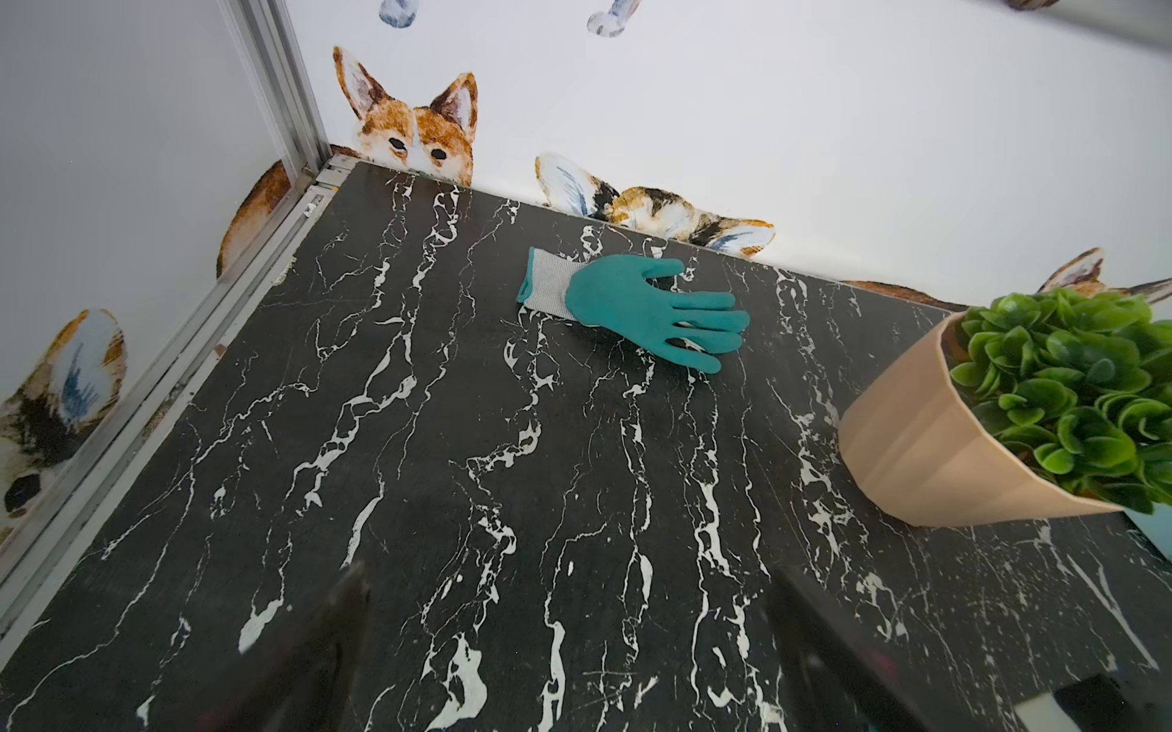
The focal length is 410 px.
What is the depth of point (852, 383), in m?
0.416
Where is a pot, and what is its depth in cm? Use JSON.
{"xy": [925, 461], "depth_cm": 28.5}
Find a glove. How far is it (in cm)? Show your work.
Position in the image: (604, 293)
Endpoints: (530, 256), (739, 335)
Span in pixels = √((739 − 530)² + (335 − 256)²) = 223 px
True span ≈ 21.4 cm
Depth = focal length × true span ÷ span in pixels = 410 × 21.4 ÷ 223 = 39.3 cm
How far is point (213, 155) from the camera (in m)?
0.369
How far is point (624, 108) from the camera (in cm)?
41.9
